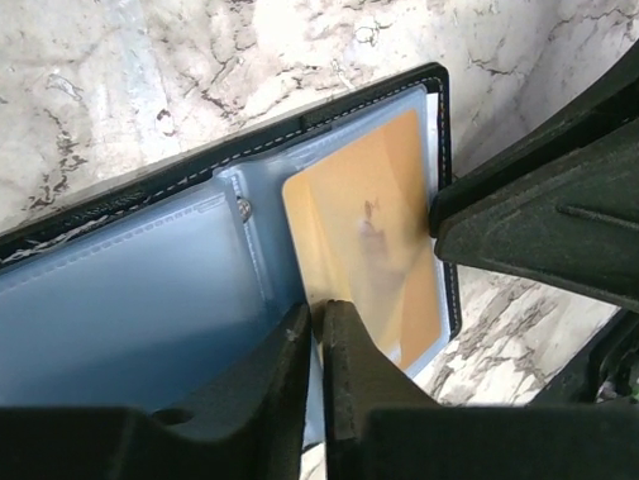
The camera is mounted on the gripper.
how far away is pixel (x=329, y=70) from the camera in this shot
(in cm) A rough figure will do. about 14 cm
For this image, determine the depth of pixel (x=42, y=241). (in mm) about 107 mm
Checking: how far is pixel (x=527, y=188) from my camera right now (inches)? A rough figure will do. about 6 in
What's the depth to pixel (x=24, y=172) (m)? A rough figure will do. about 0.10 m
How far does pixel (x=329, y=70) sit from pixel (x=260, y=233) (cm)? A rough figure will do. about 5 cm
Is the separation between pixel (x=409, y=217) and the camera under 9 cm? no
